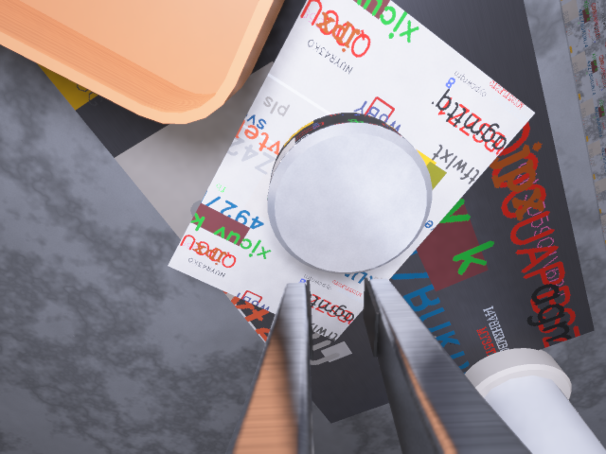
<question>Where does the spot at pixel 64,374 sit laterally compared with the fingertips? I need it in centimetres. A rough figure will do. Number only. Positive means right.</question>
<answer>-22</answer>
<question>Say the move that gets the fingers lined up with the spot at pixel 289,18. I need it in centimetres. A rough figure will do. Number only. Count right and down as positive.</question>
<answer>-2, -10</answer>
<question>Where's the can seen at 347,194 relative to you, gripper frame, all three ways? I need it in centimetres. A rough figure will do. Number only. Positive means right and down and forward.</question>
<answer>1, -1, 7</answer>
